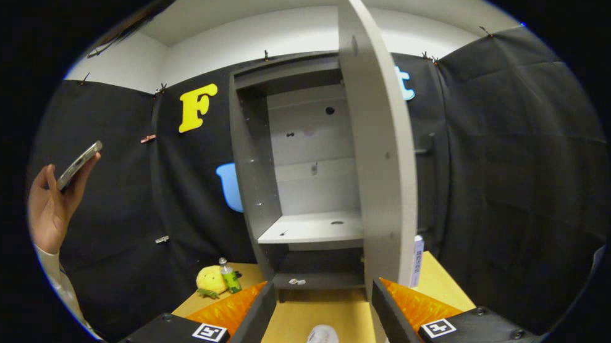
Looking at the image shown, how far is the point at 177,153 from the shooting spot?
97.4cm

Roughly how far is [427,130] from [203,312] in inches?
43.90

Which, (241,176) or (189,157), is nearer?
(241,176)

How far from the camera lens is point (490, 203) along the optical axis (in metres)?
0.628

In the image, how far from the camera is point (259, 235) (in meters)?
0.592

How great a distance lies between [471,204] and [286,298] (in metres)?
1.001

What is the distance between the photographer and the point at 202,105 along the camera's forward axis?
984 millimetres

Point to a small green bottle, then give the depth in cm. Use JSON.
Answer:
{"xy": [229, 276], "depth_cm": 64.3}

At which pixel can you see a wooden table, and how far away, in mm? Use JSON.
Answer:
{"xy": [288, 338], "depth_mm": 389}

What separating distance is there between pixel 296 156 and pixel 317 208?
267mm

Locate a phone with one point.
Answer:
[79, 164]

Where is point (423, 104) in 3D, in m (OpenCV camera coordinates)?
(0.598, -0.429, 0.882)

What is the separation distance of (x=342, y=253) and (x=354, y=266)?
120 millimetres

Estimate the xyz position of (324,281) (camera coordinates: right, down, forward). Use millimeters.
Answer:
(53, 402, 555)

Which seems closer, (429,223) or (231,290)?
(231,290)

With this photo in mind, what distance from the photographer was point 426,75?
85.8 centimetres

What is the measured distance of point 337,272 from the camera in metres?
0.604

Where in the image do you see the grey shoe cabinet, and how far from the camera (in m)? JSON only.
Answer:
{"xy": [288, 171], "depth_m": 0.846}

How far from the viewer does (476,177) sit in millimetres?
728

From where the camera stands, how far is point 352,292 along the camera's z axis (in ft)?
1.977

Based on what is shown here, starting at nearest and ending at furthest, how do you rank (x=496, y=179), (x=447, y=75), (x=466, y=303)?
1. (x=466, y=303)
2. (x=496, y=179)
3. (x=447, y=75)
